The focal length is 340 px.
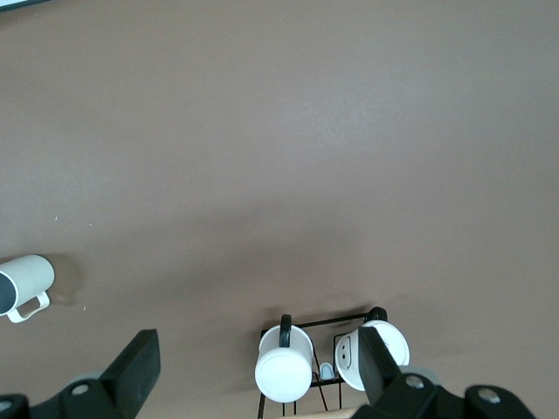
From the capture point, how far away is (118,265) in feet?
2.113

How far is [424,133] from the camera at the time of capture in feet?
1.914

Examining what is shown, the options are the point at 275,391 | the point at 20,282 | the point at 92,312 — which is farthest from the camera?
the point at 92,312

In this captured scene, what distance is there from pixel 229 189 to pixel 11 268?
1.280 ft

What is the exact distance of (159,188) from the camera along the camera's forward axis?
61.7 centimetres

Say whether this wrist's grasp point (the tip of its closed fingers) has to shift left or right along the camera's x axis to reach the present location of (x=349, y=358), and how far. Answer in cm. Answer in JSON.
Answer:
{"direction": "right", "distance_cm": 11.8}

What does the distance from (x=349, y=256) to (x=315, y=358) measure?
210 mm

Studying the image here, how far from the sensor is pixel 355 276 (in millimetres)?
629

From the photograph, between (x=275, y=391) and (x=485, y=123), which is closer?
(x=275, y=391)

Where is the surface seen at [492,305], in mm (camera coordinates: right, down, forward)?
(395, 177, 628)

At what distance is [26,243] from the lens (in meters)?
0.643

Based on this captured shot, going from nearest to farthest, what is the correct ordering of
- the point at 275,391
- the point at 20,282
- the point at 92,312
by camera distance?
the point at 275,391 → the point at 20,282 → the point at 92,312

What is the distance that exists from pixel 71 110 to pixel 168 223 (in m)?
0.263

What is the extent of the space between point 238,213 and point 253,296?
162 millimetres

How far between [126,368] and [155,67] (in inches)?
22.80

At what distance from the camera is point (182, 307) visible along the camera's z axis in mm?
653

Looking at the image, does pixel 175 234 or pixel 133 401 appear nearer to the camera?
pixel 133 401

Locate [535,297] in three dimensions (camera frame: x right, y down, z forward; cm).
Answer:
(47.3, 16.1, 62.3)

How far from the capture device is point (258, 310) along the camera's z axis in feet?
2.125

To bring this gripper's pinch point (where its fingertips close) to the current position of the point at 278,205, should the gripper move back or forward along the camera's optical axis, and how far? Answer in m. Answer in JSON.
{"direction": "forward", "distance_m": 0.450}

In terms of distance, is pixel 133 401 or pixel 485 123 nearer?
pixel 133 401

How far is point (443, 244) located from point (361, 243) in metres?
0.149

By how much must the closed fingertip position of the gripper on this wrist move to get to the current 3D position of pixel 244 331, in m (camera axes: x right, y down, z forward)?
(-0.062, 0.175, 0.492)

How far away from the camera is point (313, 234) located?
2.034 feet

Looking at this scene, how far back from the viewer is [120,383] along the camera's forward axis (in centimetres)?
11.5

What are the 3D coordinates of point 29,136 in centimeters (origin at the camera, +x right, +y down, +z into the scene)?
(-46.0, -13.5, 60.9)

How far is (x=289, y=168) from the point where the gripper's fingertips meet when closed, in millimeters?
459
